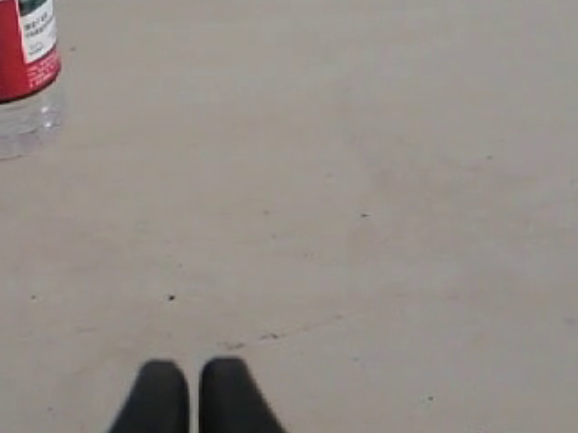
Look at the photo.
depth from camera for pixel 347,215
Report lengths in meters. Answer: Around 0.416 meters
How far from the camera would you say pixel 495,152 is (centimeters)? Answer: Around 45.9 centimeters
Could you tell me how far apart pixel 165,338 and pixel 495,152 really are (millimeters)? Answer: Around 202 millimeters
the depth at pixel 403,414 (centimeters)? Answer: Around 33.0 centimeters
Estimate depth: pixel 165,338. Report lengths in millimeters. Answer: Around 353 millimeters
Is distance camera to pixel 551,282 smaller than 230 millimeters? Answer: No
